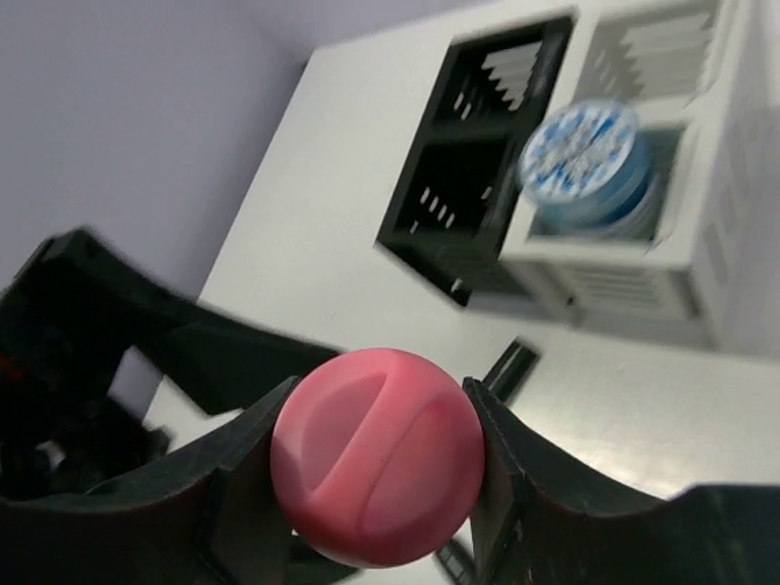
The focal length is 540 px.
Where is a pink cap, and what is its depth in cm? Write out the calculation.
Pixel: (379, 437)
Opposite edges: (377, 349), (377, 566)
Size in pixels = 566 - 349 = 217 px
Actual size ≈ 4.1 cm
Depth = focal length * actual size / size in pixels = 540 * 4.1 / 217 = 10.2 cm
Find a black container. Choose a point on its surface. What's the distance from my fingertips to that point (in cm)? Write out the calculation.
Where the fingertips would meet: pixel (383, 392), depth ≈ 14.9 cm
Black container: pixel (484, 64), depth ≈ 43.3 cm
Forward = object depth - fingertip depth = 43.3 - 14.9 = 28.4 cm
Right of the fingertips ≈ 7.1 cm
Down from the fingertips ≈ -23.0 cm
Total distance = sqrt(forward^2 + right^2 + down^2) = sqrt(28.4^2 + 7.1^2 + (-23.0)^2) = 37.2 cm
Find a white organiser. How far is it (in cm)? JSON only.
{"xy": [685, 62], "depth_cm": 35.7}
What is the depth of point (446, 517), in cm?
10.1
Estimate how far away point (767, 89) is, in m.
0.364
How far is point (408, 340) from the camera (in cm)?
51.4
